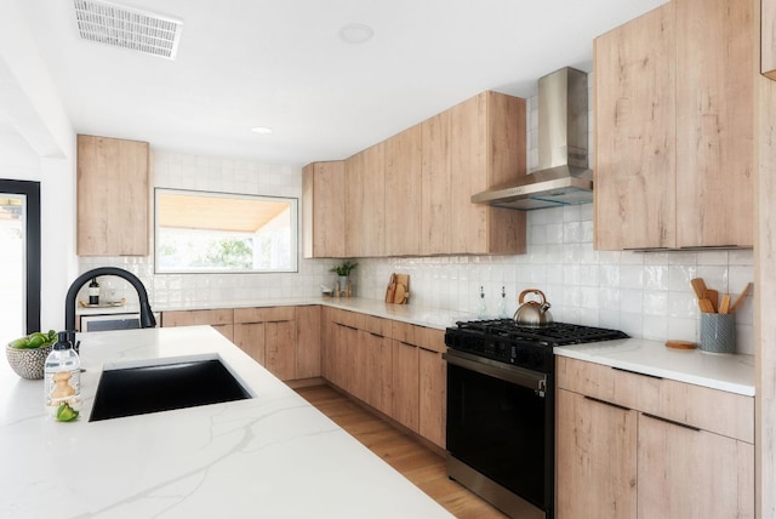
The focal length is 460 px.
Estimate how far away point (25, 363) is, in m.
1.402
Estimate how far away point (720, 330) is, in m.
2.016
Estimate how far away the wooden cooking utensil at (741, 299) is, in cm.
199.8
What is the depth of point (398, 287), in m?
4.418
